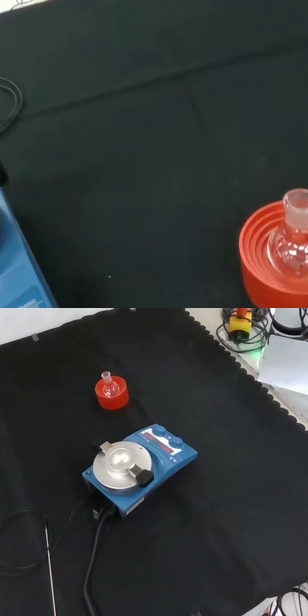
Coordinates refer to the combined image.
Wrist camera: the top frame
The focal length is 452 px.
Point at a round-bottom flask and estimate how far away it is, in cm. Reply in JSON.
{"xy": [300, 247], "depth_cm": 36.0}
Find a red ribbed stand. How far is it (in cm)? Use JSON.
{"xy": [300, 279], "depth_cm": 35.9}
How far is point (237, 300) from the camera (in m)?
0.40
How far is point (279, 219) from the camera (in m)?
0.40
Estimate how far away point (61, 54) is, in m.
0.73
